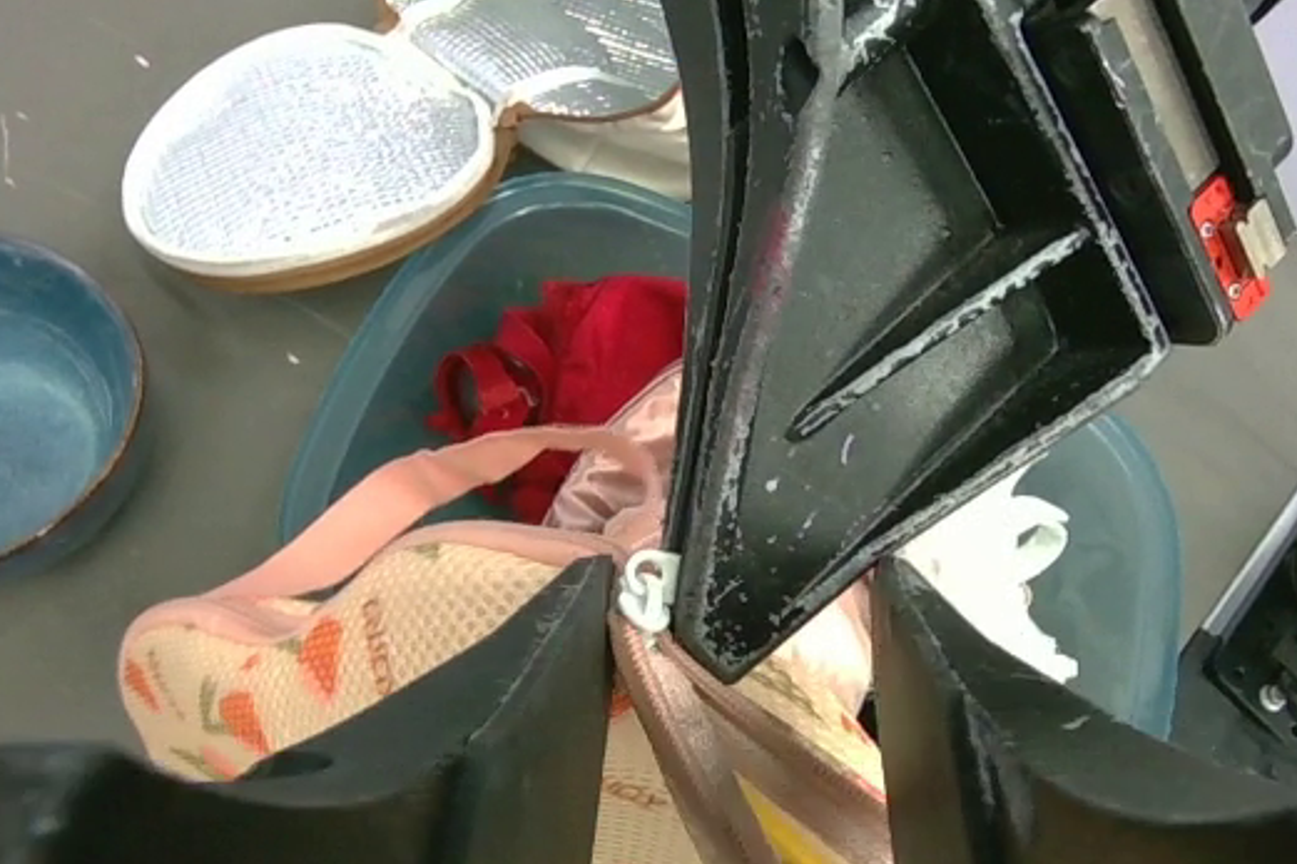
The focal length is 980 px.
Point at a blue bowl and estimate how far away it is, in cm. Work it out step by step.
Pixel: (33, 357)
Opposite edges: (34, 247), (34, 566)
Apparent size = 566 - 247 = 319 px
Actual size ≈ 12.2 cm
Depth = focal length * actual size / apparent size = 980 * 12.2 / 319 = 37.5 cm
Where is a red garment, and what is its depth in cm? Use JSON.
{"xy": [568, 357], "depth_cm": 44.8}
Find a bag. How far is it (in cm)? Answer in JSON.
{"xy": [740, 830], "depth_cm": 12.9}
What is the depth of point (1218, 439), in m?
0.583
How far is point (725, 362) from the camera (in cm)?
12.9
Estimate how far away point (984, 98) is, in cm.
12.4
